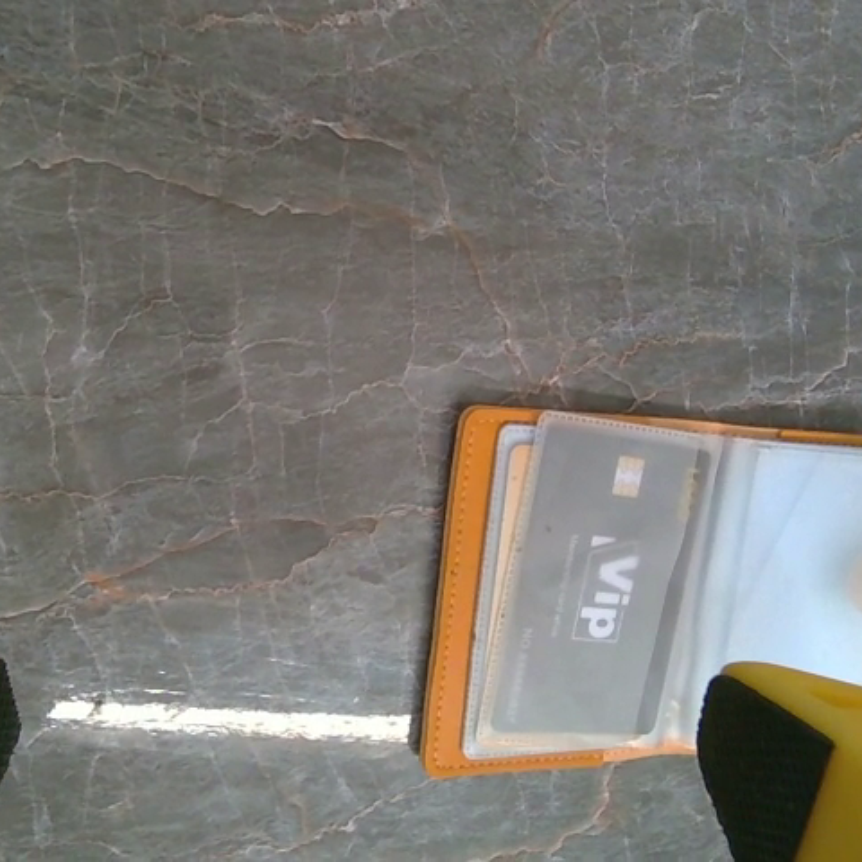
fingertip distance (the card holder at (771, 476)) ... 16.7 cm
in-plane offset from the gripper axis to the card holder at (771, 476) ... right by 12.1 cm and down by 2.9 cm
